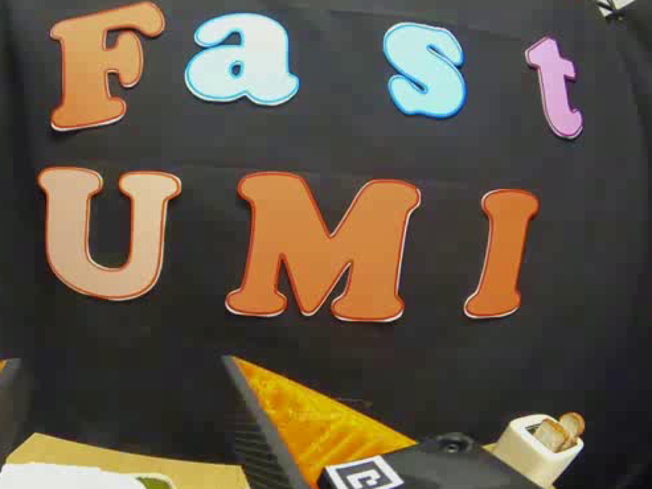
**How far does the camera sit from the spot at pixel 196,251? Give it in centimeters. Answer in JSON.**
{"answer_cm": 79.2}

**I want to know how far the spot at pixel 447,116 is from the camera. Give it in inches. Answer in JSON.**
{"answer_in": 33.5}

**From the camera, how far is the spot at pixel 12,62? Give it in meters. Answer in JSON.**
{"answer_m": 0.722}

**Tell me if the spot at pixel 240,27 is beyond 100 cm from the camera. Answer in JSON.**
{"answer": false}

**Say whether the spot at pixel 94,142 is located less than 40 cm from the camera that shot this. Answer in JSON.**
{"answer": false}

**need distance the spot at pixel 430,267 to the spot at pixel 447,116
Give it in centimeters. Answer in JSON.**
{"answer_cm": 34.1}

